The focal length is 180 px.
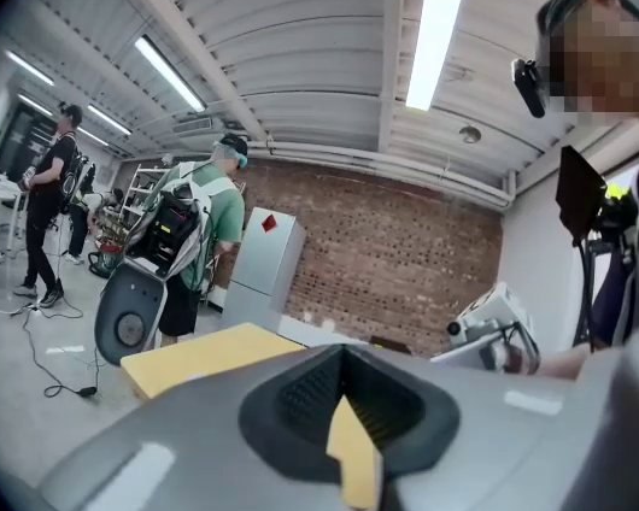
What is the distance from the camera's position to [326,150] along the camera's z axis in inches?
81.07

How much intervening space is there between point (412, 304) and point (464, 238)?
110.3 cm

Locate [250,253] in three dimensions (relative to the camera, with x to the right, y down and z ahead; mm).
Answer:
(-731, -19, 1876)

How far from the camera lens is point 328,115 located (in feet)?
6.255

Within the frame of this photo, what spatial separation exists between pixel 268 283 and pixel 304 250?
0.757 meters

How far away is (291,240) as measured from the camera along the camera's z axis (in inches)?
74.80

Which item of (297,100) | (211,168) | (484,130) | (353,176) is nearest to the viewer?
(211,168)

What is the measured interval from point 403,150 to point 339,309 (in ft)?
7.325

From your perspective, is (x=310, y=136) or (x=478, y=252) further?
(x=310, y=136)

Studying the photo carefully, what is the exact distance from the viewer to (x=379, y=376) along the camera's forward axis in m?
0.077

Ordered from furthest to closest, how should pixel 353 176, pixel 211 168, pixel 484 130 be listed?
pixel 353 176
pixel 484 130
pixel 211 168

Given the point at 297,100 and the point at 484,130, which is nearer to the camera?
the point at 484,130

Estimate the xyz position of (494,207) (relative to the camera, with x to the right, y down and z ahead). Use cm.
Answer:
(234.2, -65.4, 176.1)

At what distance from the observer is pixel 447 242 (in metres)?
1.948

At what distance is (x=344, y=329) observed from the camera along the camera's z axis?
7.002 feet

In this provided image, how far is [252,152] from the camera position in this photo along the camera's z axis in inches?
99.66

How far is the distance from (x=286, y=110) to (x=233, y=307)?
2501 mm

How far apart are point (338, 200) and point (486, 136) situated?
193.0cm

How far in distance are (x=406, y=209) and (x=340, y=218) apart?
87.4cm

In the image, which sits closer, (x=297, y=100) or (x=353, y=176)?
(x=297, y=100)

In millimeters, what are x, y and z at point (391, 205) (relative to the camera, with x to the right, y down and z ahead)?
(919, -653, 2185)

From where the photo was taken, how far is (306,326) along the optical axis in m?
2.232

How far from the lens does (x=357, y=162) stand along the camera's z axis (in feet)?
6.782
